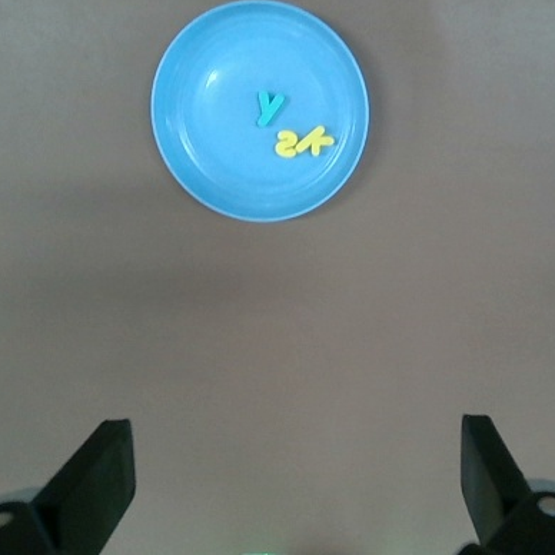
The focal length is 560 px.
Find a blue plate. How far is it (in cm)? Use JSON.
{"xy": [249, 47], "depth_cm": 50.6}
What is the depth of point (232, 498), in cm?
62.2
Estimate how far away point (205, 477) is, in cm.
61.6
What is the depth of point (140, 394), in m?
0.594
